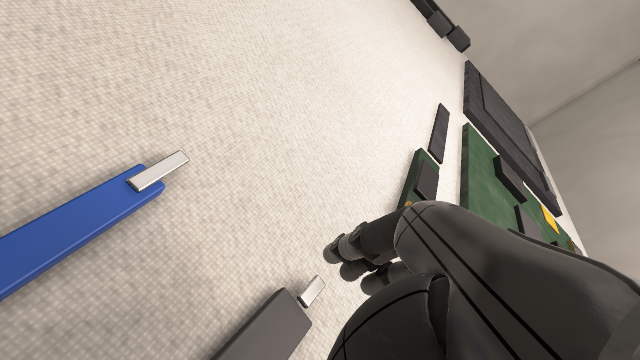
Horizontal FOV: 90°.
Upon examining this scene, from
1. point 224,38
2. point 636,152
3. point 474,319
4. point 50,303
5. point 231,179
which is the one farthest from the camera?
point 636,152

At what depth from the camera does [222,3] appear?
43.3 centimetres

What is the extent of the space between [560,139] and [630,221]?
3.522ft

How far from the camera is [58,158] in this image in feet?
0.664

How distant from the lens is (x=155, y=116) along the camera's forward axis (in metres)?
0.266

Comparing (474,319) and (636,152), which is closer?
(474,319)

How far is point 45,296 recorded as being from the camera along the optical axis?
0.538 ft

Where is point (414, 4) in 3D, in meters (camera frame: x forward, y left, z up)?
(1.656, -0.485, 0.900)

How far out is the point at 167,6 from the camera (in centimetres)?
35.4

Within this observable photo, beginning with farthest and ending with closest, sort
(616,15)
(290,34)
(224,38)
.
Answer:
(616,15) > (290,34) > (224,38)

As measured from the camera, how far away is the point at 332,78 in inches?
20.90

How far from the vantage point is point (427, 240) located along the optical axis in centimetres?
8.9

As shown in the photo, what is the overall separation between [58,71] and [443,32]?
5.714ft

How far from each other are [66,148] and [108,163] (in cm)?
2.4

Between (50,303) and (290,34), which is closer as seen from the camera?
(50,303)

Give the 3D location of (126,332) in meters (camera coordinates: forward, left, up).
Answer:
(0.177, 0.106, -0.084)

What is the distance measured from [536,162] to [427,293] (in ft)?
4.701

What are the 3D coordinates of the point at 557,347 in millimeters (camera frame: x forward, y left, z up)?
(47, -35, -24)

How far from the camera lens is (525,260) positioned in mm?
61

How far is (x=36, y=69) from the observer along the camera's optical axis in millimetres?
224

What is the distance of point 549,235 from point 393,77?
1.841 ft

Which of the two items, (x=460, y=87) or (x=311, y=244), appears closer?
(x=311, y=244)

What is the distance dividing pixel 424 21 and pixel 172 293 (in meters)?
1.733
